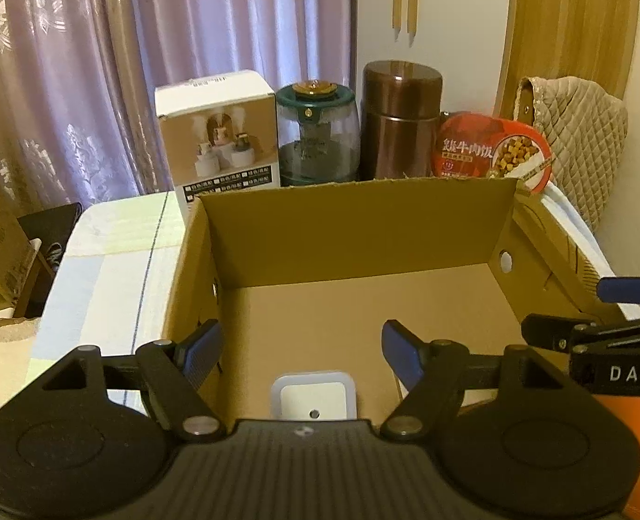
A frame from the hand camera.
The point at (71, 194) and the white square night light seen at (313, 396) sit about 153.2 centimeters from each other.
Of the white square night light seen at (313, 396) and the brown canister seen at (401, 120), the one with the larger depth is the brown canister.
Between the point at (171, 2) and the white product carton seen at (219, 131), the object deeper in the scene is the point at (171, 2).
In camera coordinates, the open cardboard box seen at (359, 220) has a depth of 33.2 centimeters.
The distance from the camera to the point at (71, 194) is 124.0 centimeters.
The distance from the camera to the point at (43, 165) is 109.4 centimeters.
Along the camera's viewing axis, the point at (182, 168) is 35.4 centimeters out.
